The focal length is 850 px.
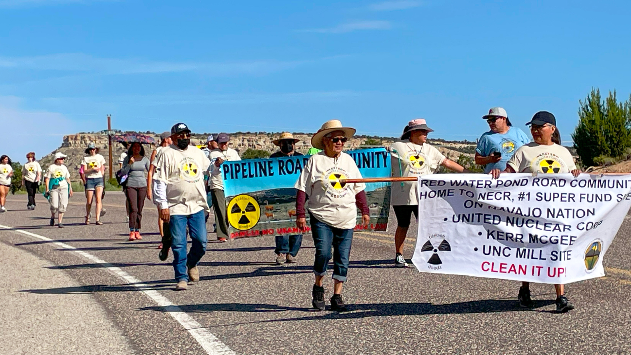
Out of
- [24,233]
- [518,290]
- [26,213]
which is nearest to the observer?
[518,290]

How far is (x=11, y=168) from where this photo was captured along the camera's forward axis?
90.1 ft

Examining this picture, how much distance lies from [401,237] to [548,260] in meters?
3.49

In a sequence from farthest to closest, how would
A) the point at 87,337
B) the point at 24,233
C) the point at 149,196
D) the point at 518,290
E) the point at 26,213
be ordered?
the point at 26,213 → the point at 24,233 → the point at 149,196 → the point at 518,290 → the point at 87,337

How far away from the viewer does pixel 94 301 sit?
857 centimetres

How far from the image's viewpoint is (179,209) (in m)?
9.24

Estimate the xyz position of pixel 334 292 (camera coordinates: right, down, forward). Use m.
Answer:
(0.17, 1.06, 7.74)

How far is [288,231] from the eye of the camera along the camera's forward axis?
11094mm

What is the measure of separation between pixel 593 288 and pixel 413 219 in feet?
32.4

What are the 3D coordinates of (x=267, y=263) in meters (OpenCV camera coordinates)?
(-0.65, 1.16, 11.35)

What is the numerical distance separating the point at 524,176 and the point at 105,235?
35.3ft

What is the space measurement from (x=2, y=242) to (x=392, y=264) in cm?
847

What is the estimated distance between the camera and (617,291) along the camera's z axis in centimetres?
816

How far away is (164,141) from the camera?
11442mm

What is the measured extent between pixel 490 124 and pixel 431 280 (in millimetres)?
2112

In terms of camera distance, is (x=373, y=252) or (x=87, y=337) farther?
(x=373, y=252)

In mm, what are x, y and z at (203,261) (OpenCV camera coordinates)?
(-1557, 1162, 11734)

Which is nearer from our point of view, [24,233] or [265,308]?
[265,308]

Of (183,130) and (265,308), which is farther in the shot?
(183,130)

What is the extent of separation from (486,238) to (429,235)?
514mm

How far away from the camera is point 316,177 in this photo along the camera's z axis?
7758 millimetres

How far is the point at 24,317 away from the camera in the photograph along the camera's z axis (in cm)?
790

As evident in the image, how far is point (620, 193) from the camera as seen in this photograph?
7.43 meters
